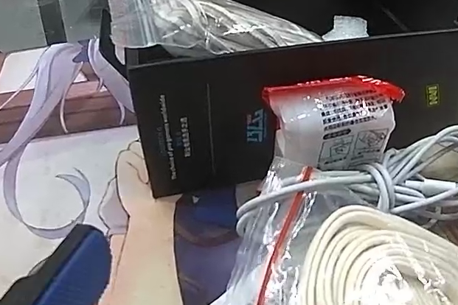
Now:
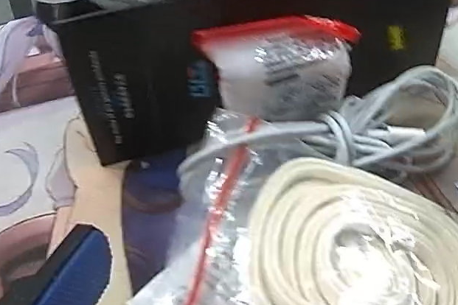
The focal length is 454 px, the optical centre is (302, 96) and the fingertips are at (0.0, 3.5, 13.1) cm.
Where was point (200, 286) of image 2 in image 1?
out of view
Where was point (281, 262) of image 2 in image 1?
[331, 296]
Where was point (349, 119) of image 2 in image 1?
[390, 170]
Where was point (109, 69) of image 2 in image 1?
[175, 112]
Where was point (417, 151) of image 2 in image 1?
[447, 201]
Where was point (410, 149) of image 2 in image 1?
[442, 199]
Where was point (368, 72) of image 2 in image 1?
[406, 125]
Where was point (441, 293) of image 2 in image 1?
out of view
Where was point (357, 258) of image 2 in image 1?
[395, 295]
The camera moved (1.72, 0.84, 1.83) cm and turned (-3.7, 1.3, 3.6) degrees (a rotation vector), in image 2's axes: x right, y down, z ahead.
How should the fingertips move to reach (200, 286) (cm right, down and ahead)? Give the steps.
Match in image 1: out of view, so can't triangulate
Estimated depth ~ 12.3 cm
Right of the camera ~ -3.0 cm
Down from the camera ~ 5.6 cm
Offset = (right, down, depth) - fingertips = (-3.0, 5.6, 12.3) - (0.0, 3.5, 13.1) = (-3.0, 2.1, -0.8) cm
Between the fingers? no
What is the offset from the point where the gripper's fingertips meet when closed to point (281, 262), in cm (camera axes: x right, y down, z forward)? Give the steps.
Match in image 1: (331, 296)
Lens distortion: too large to triangulate
Estimated depth ~ 12.8 cm
Right of the camera ~ -0.6 cm
Down from the camera ~ 4.9 cm
Offset = (right, down, depth) - fingertips = (-0.6, 4.9, 12.8) - (0.0, 3.5, 13.1) = (-0.6, 1.4, -0.3) cm
Between the fingers? maybe
